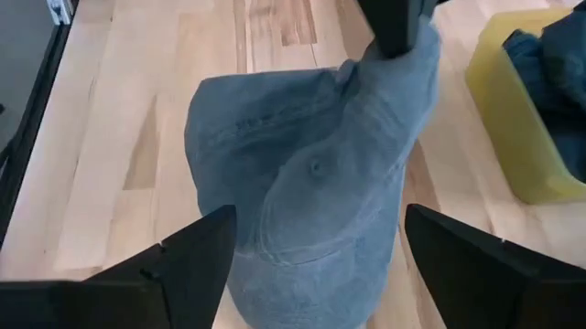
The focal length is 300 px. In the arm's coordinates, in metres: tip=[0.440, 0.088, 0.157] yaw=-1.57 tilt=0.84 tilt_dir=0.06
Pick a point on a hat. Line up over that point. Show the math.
Hat: at (311, 191)
Going straight down, the gripper lands at: (326, 230)
Error right in the image ≈ -0.006 m
Error up in the image ≈ 0.015 m
Image right, in the arm's axes = (cos(yaw), sin(yaw)) = (cos(-1.57), sin(-1.57)) = (0.001, -1.000)
Image up, in the arm's axes = (-sin(yaw), cos(yaw)) = (1.000, 0.001)
Move = error right × image right + error up × image up = -0.006 × (0.001, -1.000) + 0.015 × (1.000, 0.001) = (0.015, 0.006) m
New position = tip + move = (0.440, 0.088) + (0.015, 0.006) = (0.455, 0.094) m
Length of the move = √(0.015² + 0.006²) = 0.016 m
Already lined up (within 0.02 m)? 0.016 < 0.02, so yes
